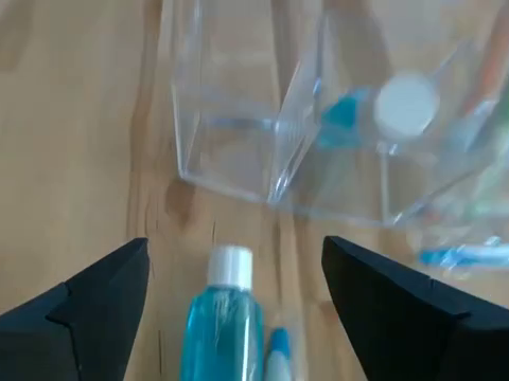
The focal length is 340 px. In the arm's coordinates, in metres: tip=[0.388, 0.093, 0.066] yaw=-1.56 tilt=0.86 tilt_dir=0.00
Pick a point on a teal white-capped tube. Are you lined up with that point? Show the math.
Teal white-capped tube: at (229, 307)
Spot straight below the gripper: (232, 283)
Gap right in the image ≈ -0.001 m
Gap up in the image ≈ -0.011 m
Image right, in the arm's axes = (cos(yaw), sin(yaw)) = (cos(-1.56), sin(-1.56)) = (0.011, -1.000)
Image up, in the arm's axes = (-sin(yaw), cos(yaw)) = (1.000, 0.011)
Move = gap right · image right + gap up · image up = -0.001 · (0.011, -1.000) + (-0.011) · (1.000, 0.011) = (-0.011, 0.001) m
Target = tip + move = (0.388, 0.093) + (-0.011, 0.001) = (0.377, 0.094) m
Length of the move = √((-0.011)² + 0.001²) = 0.011 m
Lined up (within 0.02 m)? 0.011 < 0.02, so yes
